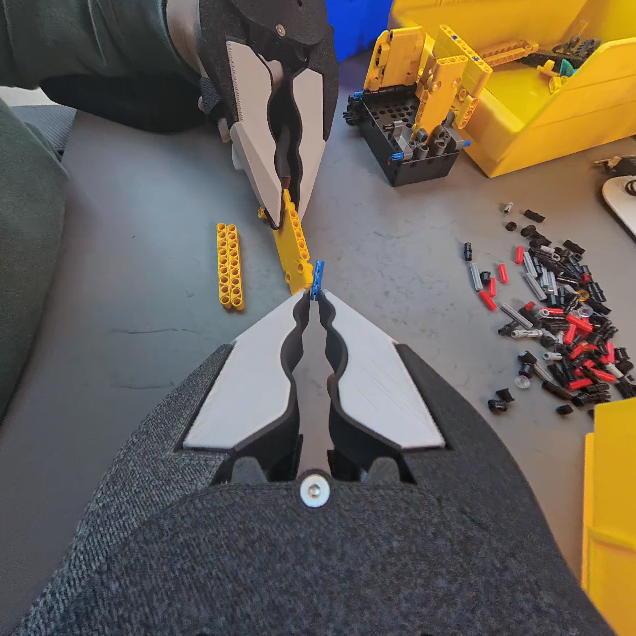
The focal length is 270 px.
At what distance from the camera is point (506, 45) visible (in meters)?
0.323

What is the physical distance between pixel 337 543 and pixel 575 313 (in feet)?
0.812

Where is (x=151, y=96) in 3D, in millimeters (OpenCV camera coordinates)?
(-155, -206, 248)

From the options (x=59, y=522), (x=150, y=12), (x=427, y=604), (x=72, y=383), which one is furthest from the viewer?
(x=150, y=12)

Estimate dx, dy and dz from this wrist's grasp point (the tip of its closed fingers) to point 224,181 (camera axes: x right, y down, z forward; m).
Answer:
(-0.083, -0.108, 0.085)

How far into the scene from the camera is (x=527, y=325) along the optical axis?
192 mm

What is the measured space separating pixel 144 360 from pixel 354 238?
0.177 metres

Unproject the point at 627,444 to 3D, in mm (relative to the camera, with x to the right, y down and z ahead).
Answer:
(146, 60, 126)

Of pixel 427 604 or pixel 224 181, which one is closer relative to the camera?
pixel 427 604

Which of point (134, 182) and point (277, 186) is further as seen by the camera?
point (134, 182)

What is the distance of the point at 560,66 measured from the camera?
321 millimetres

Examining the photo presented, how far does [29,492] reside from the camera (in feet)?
0.465

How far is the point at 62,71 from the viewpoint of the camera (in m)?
0.246

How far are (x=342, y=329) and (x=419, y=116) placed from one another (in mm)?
208

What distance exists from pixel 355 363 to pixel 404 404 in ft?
0.066

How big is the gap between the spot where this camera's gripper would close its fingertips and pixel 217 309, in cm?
8.1

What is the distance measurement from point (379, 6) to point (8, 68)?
37.8 cm

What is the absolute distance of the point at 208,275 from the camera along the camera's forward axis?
20.0 cm

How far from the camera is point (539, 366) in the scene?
0.588 feet

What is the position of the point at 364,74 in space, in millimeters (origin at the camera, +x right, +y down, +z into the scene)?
(55, -288, 315)

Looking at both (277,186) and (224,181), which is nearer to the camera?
(277,186)

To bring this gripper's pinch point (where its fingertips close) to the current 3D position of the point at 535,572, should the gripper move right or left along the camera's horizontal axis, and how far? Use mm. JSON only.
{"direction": "right", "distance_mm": 37}

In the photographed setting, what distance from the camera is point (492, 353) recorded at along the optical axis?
7.35 inches

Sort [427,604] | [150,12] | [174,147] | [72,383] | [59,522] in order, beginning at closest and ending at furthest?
[427,604], [59,522], [72,383], [150,12], [174,147]

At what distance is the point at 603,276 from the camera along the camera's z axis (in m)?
0.217

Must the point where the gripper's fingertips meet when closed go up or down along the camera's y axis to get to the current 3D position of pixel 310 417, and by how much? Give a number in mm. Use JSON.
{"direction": "down", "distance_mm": 76}

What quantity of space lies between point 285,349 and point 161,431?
4.2cm
